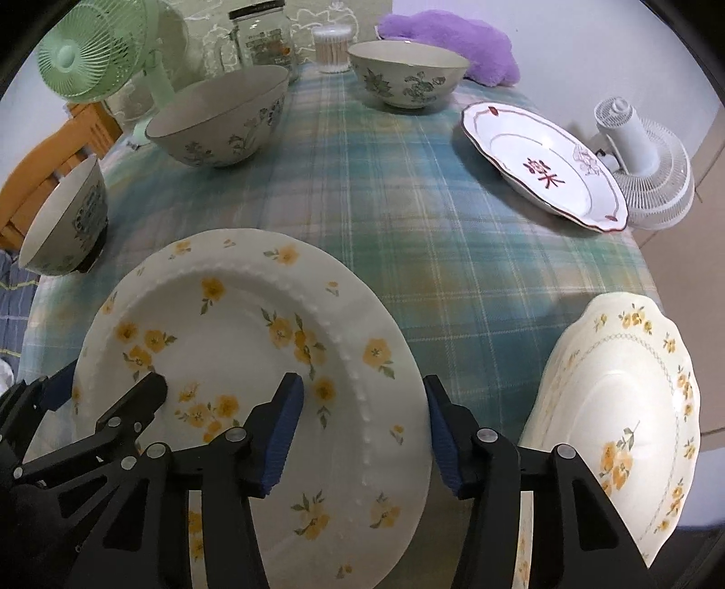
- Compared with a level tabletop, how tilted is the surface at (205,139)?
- around 75 degrees
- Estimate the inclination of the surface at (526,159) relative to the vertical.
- around 86 degrees
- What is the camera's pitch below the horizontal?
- around 64 degrees
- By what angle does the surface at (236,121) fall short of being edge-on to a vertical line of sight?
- around 14 degrees
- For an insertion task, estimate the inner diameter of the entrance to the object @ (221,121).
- around 4.3 inches
